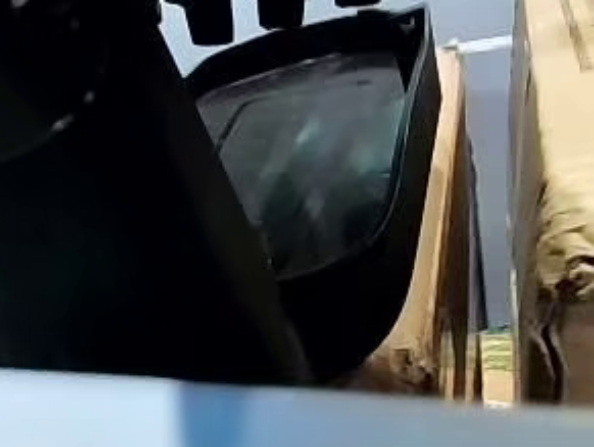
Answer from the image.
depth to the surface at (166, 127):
6.6 cm
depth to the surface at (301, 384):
9.3 cm
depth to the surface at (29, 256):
6.2 cm
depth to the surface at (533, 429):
5.7 cm
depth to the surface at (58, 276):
6.4 cm
